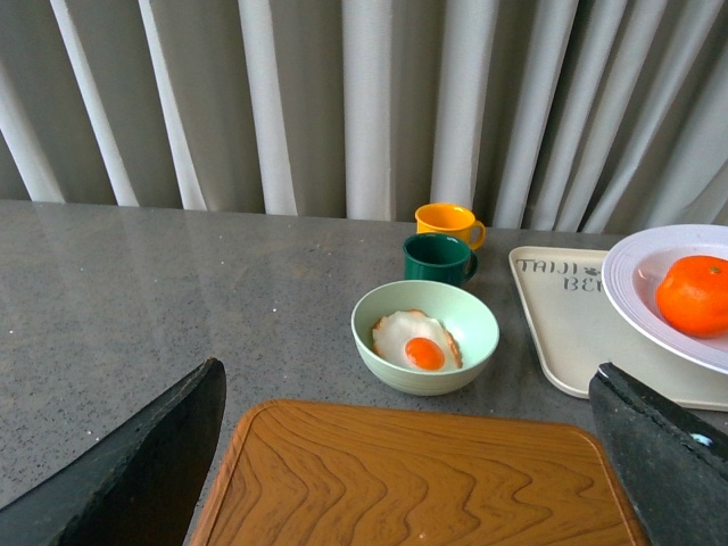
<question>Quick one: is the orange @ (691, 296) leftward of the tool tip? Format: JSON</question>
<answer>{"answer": false}</answer>
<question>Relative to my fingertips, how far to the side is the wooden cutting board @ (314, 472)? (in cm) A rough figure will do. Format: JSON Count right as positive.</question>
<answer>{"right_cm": -4}</answer>
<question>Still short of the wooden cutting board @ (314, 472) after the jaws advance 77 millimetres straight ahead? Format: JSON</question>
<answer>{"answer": true}</answer>
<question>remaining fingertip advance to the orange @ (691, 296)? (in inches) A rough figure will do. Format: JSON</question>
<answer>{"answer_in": 10}</answer>
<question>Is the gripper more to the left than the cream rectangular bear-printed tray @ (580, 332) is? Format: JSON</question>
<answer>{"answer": true}</answer>
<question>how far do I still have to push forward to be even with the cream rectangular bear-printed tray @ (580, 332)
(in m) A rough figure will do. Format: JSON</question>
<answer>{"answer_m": 0.31}</answer>
